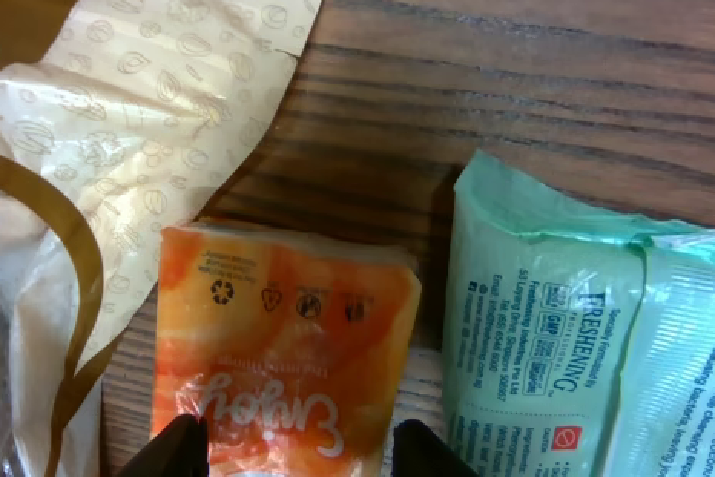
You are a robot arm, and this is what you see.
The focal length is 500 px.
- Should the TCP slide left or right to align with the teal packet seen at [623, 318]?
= right
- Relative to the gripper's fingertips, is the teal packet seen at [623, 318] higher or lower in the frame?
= higher
